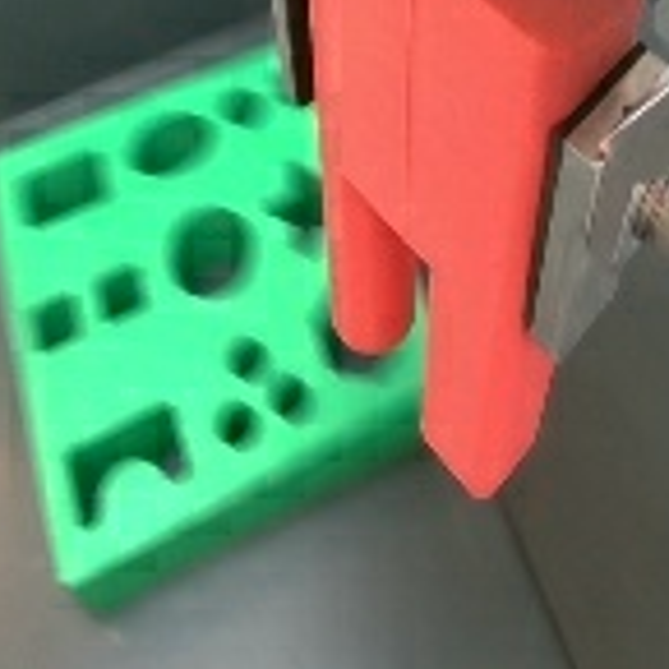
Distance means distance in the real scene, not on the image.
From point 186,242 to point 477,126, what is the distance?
15.29 inches

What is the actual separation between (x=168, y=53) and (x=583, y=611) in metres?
0.439

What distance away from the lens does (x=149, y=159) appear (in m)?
0.511

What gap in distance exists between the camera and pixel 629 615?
379 millimetres

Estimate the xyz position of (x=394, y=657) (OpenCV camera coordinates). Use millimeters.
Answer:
(35, 139, 414)

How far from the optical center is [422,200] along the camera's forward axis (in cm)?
13.1

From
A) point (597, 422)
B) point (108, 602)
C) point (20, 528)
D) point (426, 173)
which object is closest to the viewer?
point (426, 173)

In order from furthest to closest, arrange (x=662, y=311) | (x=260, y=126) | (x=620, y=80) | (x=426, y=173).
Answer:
(x=260, y=126)
(x=662, y=311)
(x=426, y=173)
(x=620, y=80)

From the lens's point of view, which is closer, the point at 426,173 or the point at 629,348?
the point at 426,173

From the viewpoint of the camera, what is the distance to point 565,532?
40.7 centimetres

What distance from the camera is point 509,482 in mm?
435

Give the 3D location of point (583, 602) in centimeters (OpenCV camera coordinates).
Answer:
(14.1, 11.4, 39.8)

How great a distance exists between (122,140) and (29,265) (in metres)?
0.087

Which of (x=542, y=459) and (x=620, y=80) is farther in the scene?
(x=542, y=459)

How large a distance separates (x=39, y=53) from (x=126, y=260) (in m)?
0.174

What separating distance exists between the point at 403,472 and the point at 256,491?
0.099 meters

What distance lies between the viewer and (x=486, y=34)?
10.0cm

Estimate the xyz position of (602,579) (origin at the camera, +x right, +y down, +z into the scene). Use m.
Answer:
(0.149, 0.102, 0.391)

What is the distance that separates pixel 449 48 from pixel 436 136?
1.4 cm

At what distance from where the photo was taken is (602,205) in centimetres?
10.0

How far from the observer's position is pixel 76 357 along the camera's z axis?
0.433 meters

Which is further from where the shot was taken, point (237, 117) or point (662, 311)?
point (237, 117)

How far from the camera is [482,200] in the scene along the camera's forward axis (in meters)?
0.116
